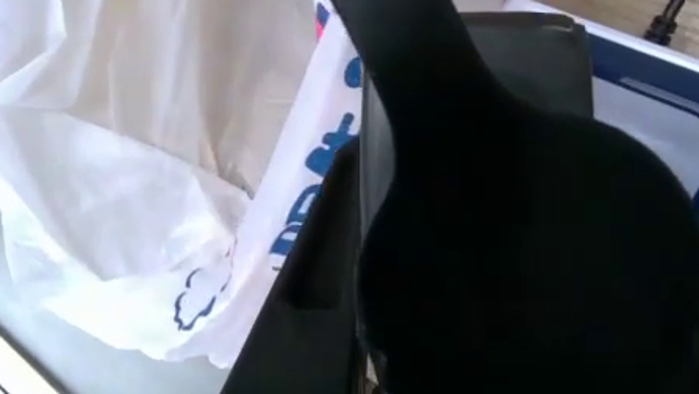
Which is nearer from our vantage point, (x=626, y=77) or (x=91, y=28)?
(x=626, y=77)

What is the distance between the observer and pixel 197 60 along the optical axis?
0.905 ft

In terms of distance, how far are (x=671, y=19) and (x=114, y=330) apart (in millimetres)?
266

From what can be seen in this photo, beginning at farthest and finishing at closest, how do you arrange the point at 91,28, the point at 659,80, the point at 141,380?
1. the point at 141,380
2. the point at 91,28
3. the point at 659,80

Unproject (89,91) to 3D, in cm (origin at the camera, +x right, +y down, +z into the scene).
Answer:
(-12.8, -5.3, 26.9)

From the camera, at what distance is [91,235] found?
0.27 metres

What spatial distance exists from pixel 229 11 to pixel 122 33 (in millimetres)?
52

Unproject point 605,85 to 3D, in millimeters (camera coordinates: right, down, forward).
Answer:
(77, -34, 146)

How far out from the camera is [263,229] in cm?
16.0

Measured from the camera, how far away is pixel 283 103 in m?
0.29

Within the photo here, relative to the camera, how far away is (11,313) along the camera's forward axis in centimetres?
190.7

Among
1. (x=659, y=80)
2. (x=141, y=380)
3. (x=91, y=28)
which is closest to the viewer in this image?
(x=659, y=80)

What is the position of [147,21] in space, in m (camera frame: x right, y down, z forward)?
(-0.097, -0.086, 0.258)

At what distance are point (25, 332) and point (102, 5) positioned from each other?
1.99m

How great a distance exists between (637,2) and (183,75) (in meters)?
0.22

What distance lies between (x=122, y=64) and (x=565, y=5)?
21.2 centimetres

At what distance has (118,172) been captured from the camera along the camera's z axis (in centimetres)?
27.8

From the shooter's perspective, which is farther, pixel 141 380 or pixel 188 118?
pixel 141 380

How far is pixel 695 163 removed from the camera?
0.14 m

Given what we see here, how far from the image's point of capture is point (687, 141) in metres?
0.14

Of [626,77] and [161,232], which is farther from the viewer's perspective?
[161,232]

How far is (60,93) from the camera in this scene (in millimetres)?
264
